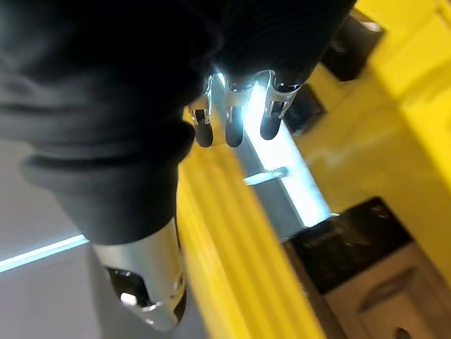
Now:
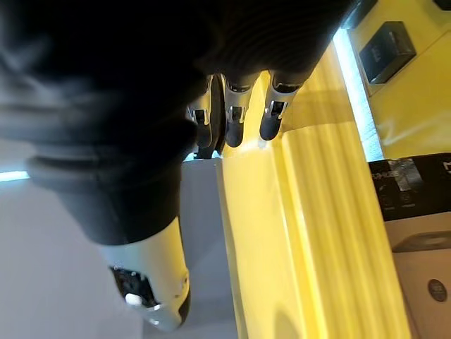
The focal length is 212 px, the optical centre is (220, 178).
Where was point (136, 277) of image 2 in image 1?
on the gripper
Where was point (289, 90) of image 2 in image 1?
on the gripper
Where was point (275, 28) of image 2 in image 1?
on the gripper
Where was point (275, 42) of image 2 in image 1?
on the gripper
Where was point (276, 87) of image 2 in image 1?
on the gripper
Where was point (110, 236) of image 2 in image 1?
on the gripper
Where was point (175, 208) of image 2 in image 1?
on the gripper
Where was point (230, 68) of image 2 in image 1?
on the gripper
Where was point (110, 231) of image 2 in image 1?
on the gripper
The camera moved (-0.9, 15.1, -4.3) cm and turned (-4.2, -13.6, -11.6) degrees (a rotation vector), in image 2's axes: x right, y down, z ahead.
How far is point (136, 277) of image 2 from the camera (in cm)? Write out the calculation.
In image 1: it moves with the camera, so can't triangulate
Depth ~ 9.1 cm
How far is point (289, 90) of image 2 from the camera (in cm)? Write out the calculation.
In image 1: it moves with the camera, so can't triangulate
Depth ~ 10.5 cm
